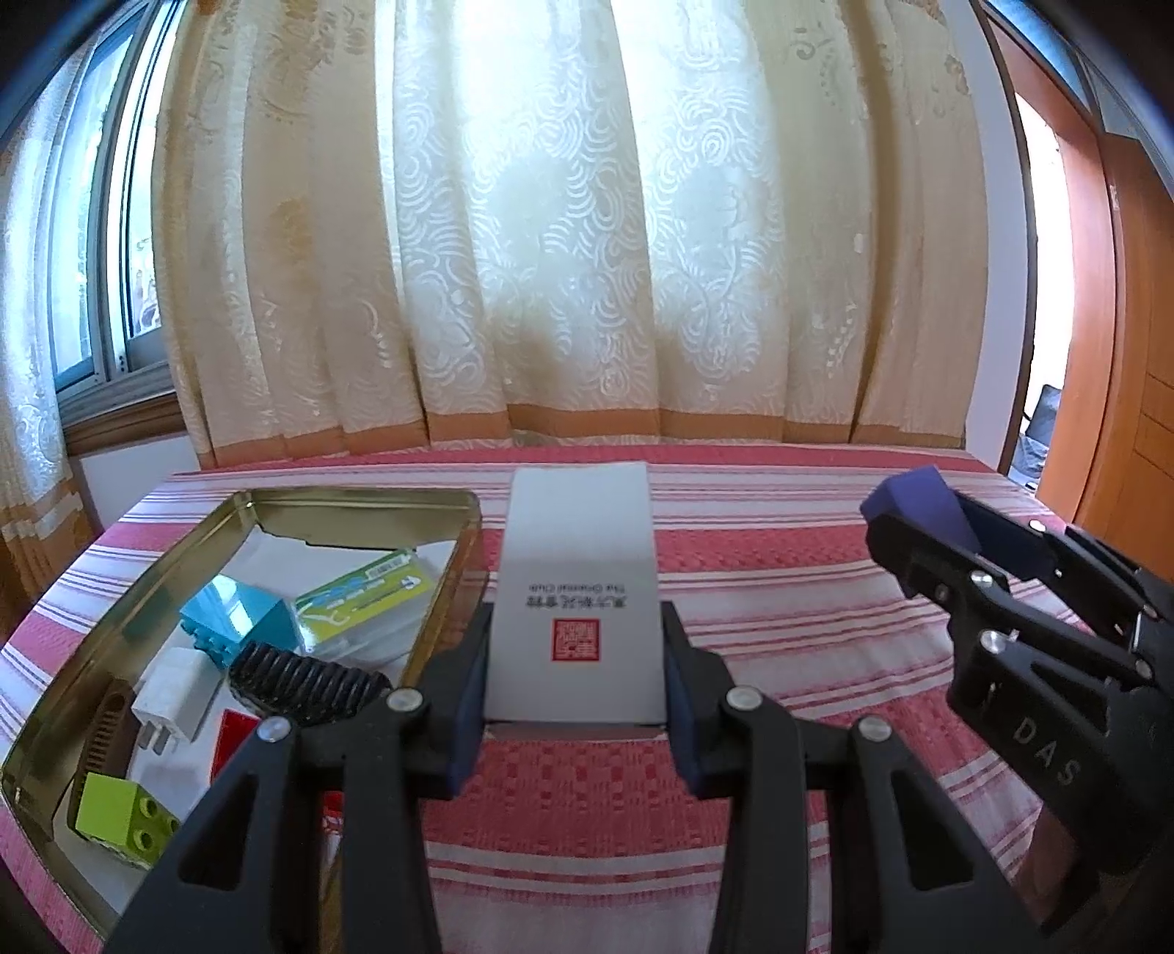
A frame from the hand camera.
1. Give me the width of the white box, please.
about 4.0 centimeters
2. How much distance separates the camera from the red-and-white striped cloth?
about 28.7 centimeters
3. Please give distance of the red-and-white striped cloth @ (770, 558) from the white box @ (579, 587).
about 22.6 centimeters
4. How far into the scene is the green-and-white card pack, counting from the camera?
about 19.9 centimeters
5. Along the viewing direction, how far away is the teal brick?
about 17.5 centimeters
